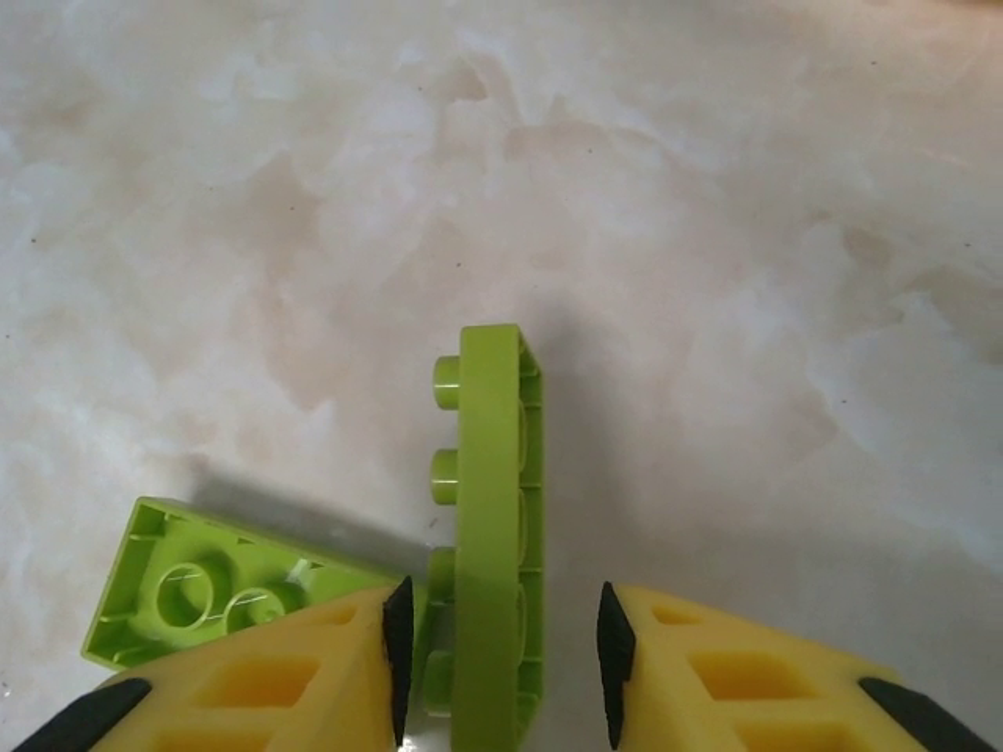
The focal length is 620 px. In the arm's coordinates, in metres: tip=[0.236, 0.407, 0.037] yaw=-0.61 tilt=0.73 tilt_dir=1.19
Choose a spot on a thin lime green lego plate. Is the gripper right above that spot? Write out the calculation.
Thin lime green lego plate: pixel (486, 682)
Going straight down, the gripper lands at: (505, 615)
Error right in the picture ≈ -0.001 m
Error up in the picture ≈ -0.008 m
Picture right, in the arm's axes = (cos(yaw), sin(yaw)) = (cos(-0.61), sin(-0.61)) = (0.820, -0.573)
Picture up, in the arm's axes = (-sin(yaw), cos(yaw)) = (0.573, 0.820)
Move = error right × picture right + error up × picture up = -0.001 × (0.820, -0.573) + (-0.008) × (0.573, 0.820) = (-0.005, -0.006) m
Target = tip + move = (0.236, 0.407) + (-0.005, -0.006) = (0.231, 0.401) m
Length of the move = √((-0.005)² + (-0.006)²) = 0.008 m
Lined up (within 0.02 m)? 0.008 < 0.02, so yes
